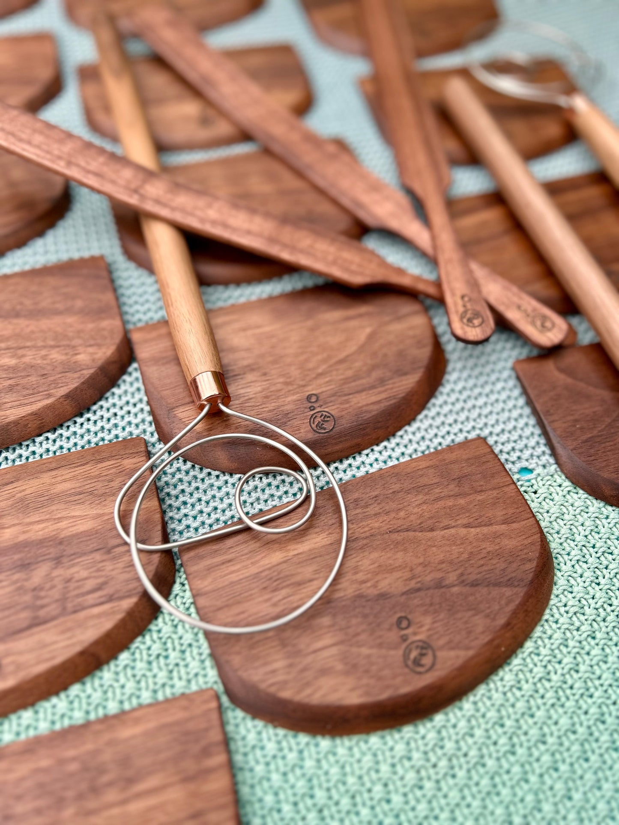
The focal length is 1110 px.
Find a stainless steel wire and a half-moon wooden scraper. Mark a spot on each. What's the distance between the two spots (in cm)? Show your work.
Stainless steel wire: pixel (243, 515), depth ≈ 39.3 cm
Half-moon wooden scraper: pixel (383, 597), depth ≈ 38.5 cm
Offset across the image ≈ 5.7 cm
Depth offset = 39.3 − 38.5 = 0.8 cm
Straight-line distance = √(offset across the image² + depth offset²) = √(5.7² + 0.8²) = 5.8 cm
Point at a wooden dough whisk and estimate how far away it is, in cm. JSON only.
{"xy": [192, 355], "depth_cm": 41.4}
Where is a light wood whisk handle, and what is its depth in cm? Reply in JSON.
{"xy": [158, 230], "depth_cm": 45.5}
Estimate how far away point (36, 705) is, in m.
0.377
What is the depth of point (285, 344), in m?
0.443
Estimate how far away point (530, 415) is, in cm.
44.5
